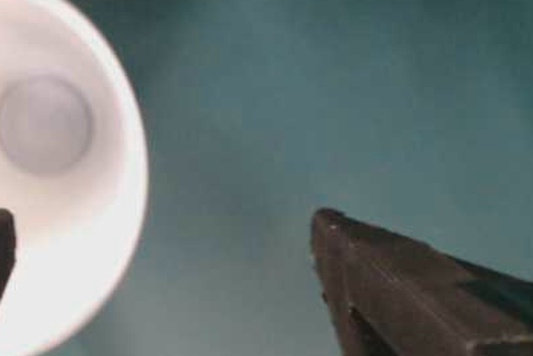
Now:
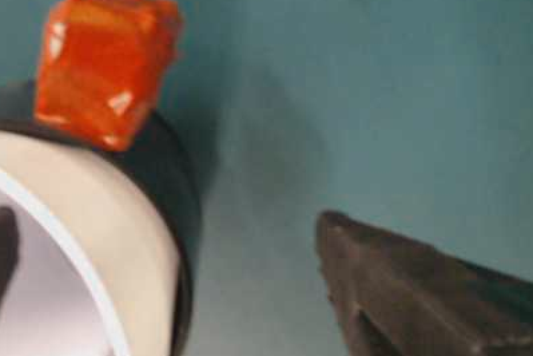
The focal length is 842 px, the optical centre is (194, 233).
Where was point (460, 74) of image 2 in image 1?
out of view
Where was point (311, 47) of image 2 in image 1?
out of view
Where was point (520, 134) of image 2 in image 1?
out of view
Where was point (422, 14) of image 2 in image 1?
out of view
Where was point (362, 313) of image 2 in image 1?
on the gripper
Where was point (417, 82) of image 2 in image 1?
out of view
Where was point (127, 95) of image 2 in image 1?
out of view
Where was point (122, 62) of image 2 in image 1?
out of view
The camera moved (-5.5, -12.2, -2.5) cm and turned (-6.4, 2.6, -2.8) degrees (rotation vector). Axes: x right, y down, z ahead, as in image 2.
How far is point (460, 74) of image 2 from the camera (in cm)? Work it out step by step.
Match in image 1: out of view, so can't triangulate
Estimated depth ~ 21.0 cm
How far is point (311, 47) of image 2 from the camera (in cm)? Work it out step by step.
Match in image 1: out of view, so can't triangulate
Estimated depth ~ 21.0 cm
